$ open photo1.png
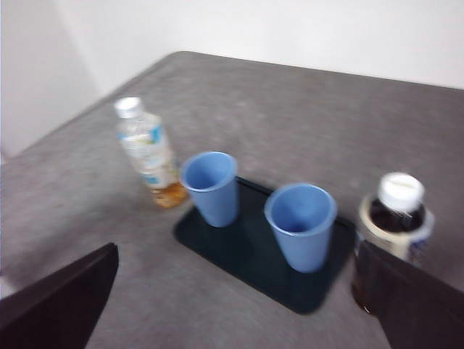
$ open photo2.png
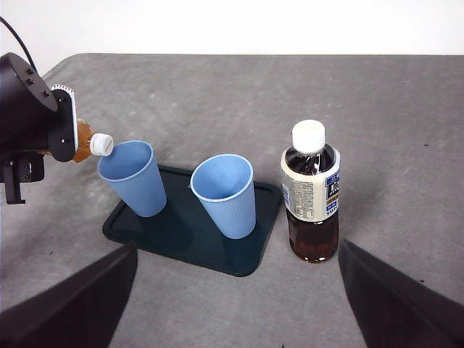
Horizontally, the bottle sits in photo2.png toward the right.
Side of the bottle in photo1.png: left.
